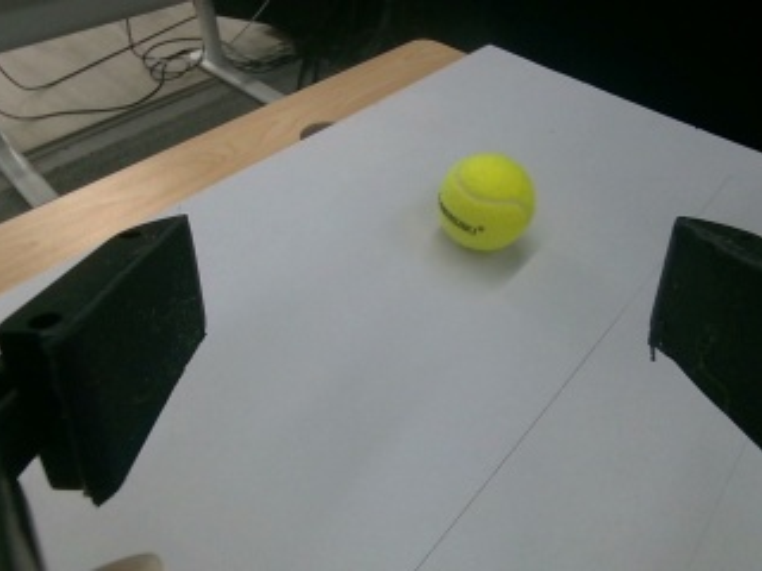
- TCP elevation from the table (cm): 18
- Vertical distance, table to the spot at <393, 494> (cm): 0
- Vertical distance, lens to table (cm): 25
